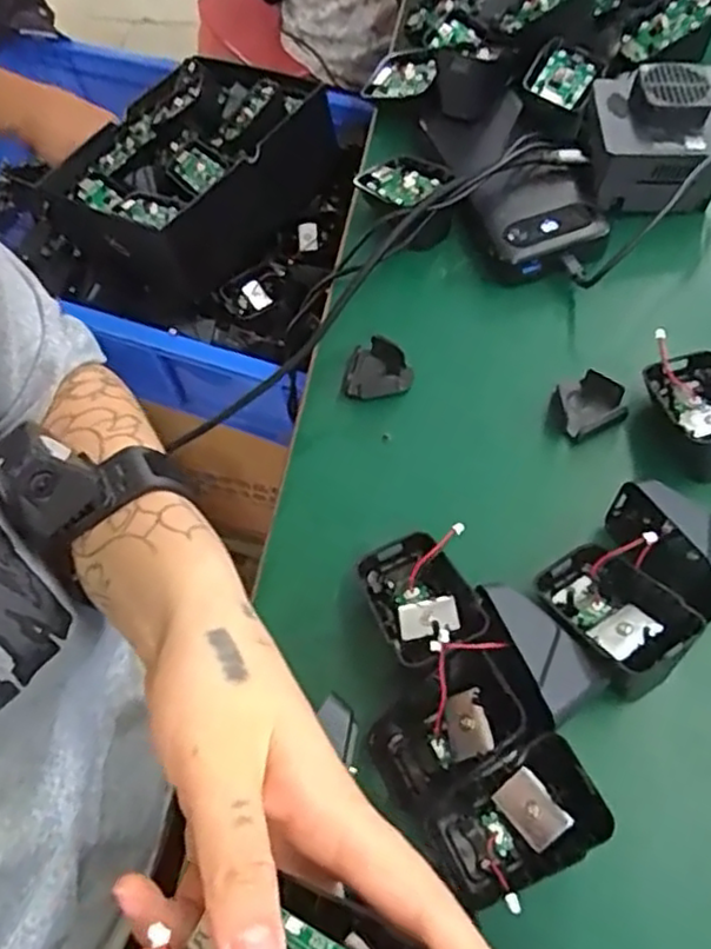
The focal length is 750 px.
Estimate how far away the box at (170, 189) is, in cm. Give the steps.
Endpoints: (93, 267), (313, 82)
True span ~ 29.4 cm
Apparent span = sqrt((313 - 93)**2 + (267 - 82)**2) = 287 px
Depth = focal length * true span / apparent span = 750 * 29.4 / 287 = 76.8 cm
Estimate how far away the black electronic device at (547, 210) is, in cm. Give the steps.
Endpoints: (481, 234), (591, 199)
True span ~ 7.3 cm
Apparent span = sqrt((591 - 481)**2 + (234 - 199)**2) = 115 px
Depth = focal length * true span / apparent span = 750 * 7.3 / 115 = 47.6 cm
